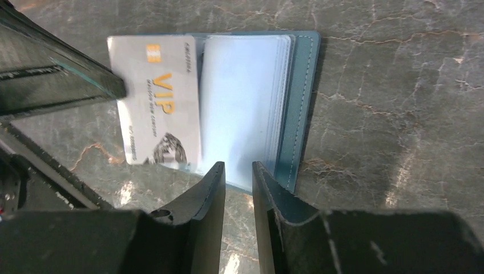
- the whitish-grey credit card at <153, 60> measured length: 3 inches
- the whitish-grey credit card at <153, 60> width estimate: 2 inches
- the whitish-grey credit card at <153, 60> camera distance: 6 inches
